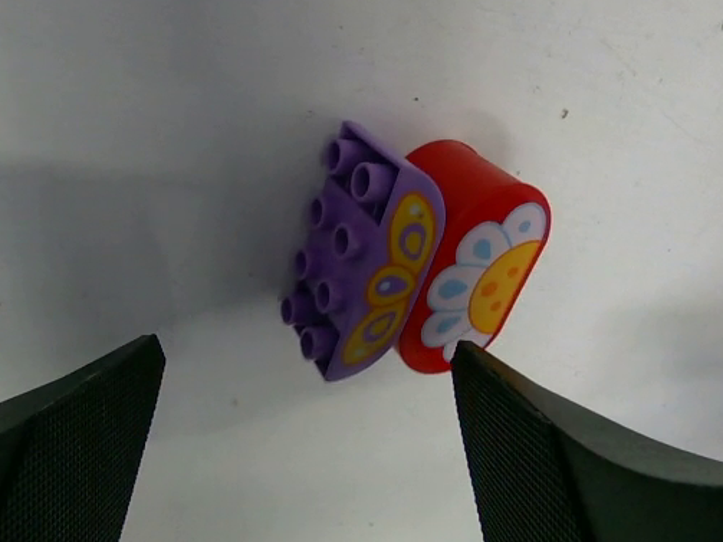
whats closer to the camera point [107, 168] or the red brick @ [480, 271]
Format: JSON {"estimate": "point [107, 168]"}
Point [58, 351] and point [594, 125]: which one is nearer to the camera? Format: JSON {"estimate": "point [58, 351]"}
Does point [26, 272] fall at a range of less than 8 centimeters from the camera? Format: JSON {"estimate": false}
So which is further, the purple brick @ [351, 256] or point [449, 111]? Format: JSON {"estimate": "point [449, 111]"}
